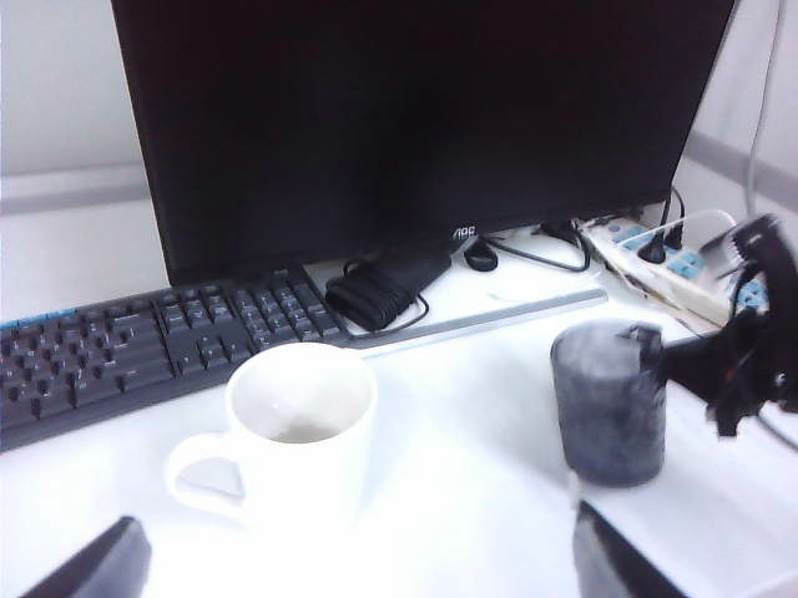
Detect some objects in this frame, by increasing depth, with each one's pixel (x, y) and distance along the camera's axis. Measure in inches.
1. white mug: [299, 416]; 15.0 in
2. black computer monitor: [272, 133]; 16.2 in
3. black keyboard: [61, 371]; 17.7 in
4. black power adapter: [369, 294]; 21.8 in
5. black computer mouse: [480, 257]; 26.2 in
6. white power strip: [683, 279]; 28.7 in
7. black power plug: [653, 251]; 29.7 in
8. black power plug: [673, 237]; 30.7 in

